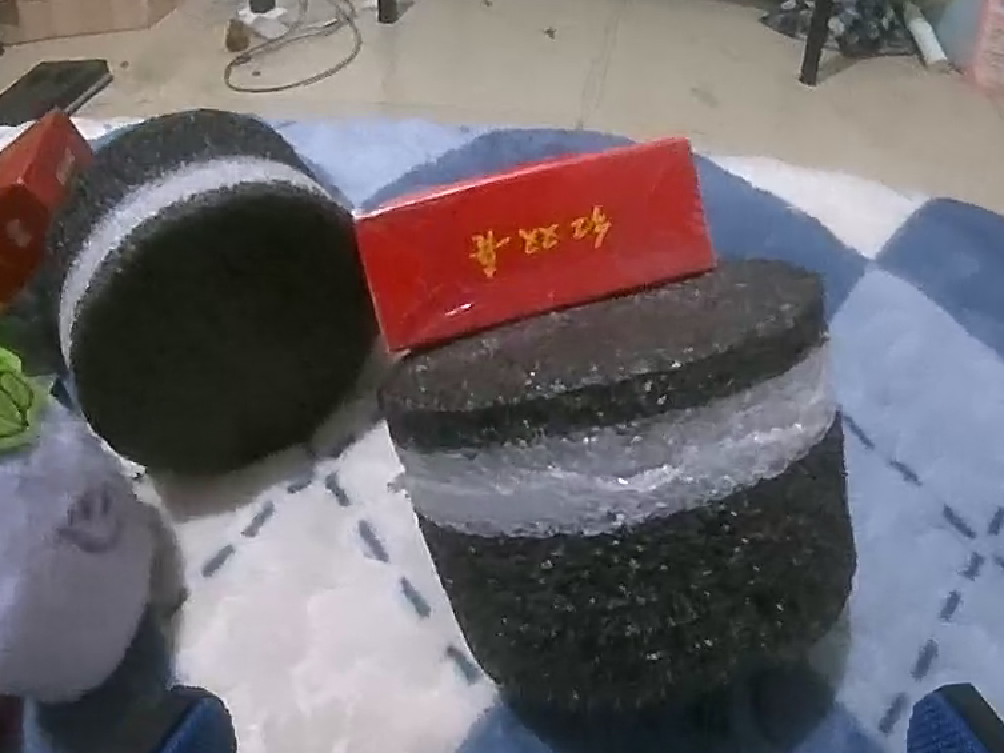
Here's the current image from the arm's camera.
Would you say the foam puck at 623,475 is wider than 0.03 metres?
yes

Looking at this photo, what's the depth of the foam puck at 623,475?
The depth is 0.113 metres.

